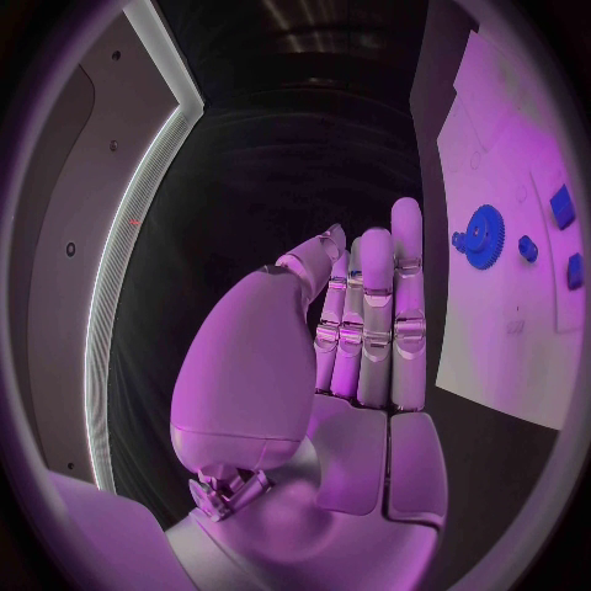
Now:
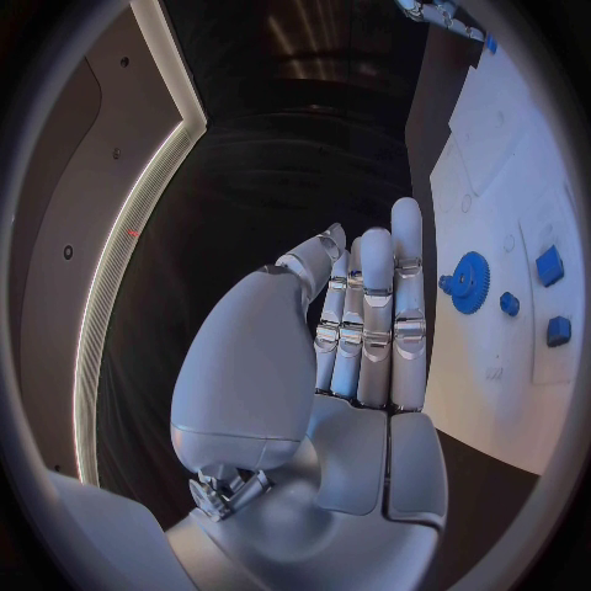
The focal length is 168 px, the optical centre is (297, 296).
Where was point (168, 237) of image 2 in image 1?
[170, 221]
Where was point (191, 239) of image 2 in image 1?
[194, 221]
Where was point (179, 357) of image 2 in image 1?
[187, 339]
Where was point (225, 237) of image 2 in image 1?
[229, 214]
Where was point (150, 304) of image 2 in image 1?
[156, 290]
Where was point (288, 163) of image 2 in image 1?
[290, 136]
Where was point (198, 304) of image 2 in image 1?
[204, 284]
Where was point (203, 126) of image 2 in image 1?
[200, 108]
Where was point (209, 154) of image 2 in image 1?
[208, 136]
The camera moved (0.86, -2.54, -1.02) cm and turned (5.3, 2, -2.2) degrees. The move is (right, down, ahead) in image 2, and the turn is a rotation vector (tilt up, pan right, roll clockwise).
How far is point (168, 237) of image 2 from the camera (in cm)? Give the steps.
Same point in image 1: (170, 221)
Lens distortion: too large to triangulate
Estimated depth ≈ 80.0 cm
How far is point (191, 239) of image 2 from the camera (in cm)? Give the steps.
Same point in image 1: (194, 221)
Lens distortion: too large to triangulate
Estimated depth ≈ 74.6 cm
